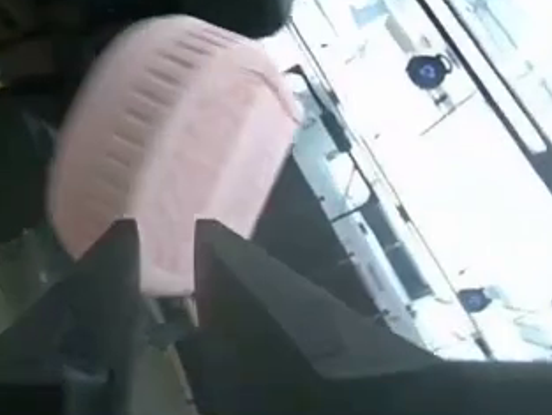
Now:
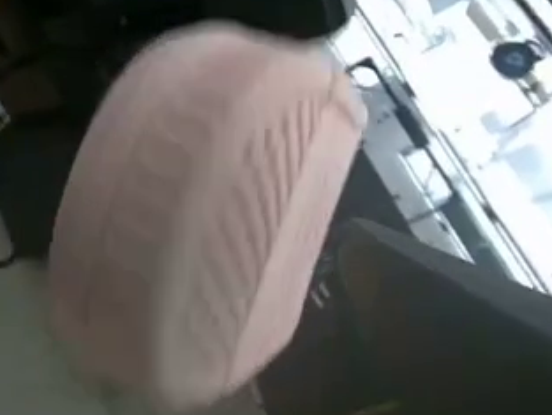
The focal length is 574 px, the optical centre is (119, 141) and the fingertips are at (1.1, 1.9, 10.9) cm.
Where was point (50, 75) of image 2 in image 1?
[46, 48]
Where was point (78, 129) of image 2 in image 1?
[68, 90]
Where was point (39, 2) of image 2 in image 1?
out of view
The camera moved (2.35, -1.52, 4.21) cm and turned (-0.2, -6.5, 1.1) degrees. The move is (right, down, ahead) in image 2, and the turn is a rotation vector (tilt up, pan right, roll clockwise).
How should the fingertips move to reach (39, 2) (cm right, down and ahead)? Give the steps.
In image 1: out of view, so can't triangulate
Depth by eye ≈ 17.1 cm
Right of the camera = (x - centre x) × depth / focal length = (39 - 119) × 17.1 / 574 = -2.4 cm
Down from the camera = (y - centre y) × depth / focal length = (2 - 141) × 17.1 / 574 = -4.1 cm
From the fingertips = (right, down, depth) - fingertips = (-2.4, -4.1, 17.1) - (1.1, 1.9, 10.9) = (-3.5, -6.0, 6.2) cm
Would the fingertips close on that exact spot? no
